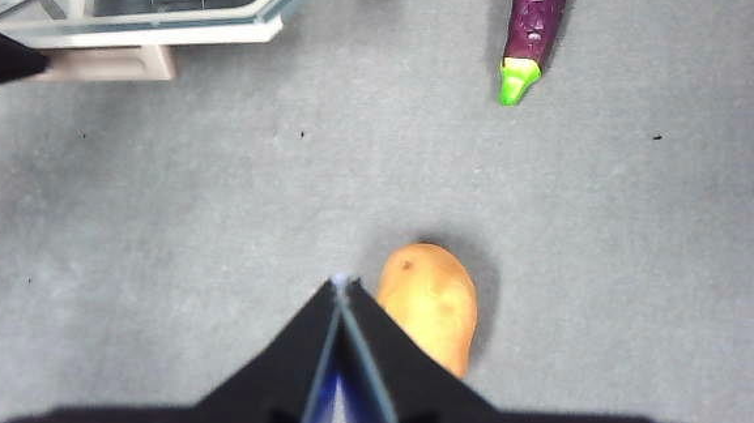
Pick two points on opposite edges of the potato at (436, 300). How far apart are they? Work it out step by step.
True span: about 7.1 cm
Edge pixels: (390, 254), (473, 337)
Apparent span = sqrt((473 - 390)^2 + (337 - 254)^2) = 117 px
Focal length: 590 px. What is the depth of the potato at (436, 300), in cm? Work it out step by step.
Distance from the camera = focal length * true span / apparent span = 590 * 7.1 / 117 = 35.8 cm
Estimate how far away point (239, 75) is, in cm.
50.1
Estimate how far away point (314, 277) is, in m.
0.434
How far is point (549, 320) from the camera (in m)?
0.375
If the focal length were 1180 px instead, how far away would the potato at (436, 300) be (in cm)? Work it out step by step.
Distance from the camera = focal length * true span / apparent span = 1180 * 7.1 / 117 = 71.6 cm
